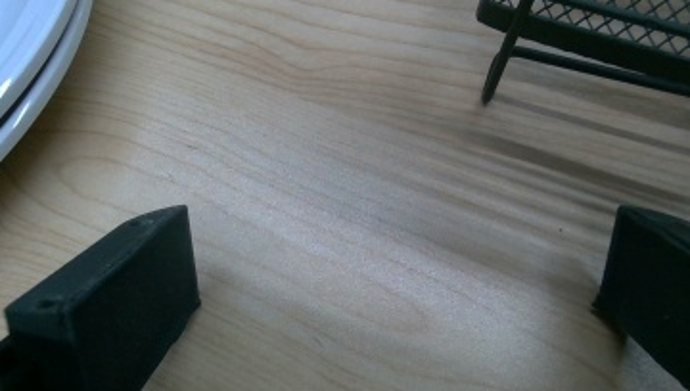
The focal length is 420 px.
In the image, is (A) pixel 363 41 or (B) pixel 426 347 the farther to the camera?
(A) pixel 363 41

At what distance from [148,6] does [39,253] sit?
0.088 m

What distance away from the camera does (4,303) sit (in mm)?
99

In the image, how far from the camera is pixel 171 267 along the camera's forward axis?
0.075 meters

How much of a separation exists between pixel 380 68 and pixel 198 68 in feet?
0.183

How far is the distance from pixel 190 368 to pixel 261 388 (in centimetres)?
1.6

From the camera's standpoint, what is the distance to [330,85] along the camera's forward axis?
12.4 cm

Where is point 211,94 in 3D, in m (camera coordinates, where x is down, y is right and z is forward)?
(-0.030, -0.039, 0.124)

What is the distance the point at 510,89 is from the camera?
0.395 feet

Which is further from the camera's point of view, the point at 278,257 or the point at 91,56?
the point at 91,56

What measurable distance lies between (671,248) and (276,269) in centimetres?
7.8

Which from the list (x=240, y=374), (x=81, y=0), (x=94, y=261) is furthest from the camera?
(x=81, y=0)

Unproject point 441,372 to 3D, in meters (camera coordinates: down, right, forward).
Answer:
(0.038, 0.021, 0.088)

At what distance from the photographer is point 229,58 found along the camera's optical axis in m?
0.130

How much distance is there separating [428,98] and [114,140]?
3.53 inches

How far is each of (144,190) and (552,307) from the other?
0.343 feet

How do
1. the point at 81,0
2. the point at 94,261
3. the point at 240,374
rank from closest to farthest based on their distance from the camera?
the point at 94,261
the point at 240,374
the point at 81,0

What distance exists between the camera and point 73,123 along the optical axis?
4.80 inches

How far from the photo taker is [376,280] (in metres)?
0.097

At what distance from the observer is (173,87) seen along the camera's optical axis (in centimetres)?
12.6

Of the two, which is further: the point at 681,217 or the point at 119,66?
the point at 119,66

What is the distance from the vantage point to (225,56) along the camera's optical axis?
0.131m

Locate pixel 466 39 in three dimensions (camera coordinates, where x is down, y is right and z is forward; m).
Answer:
(-0.050, 0.039, 0.130)
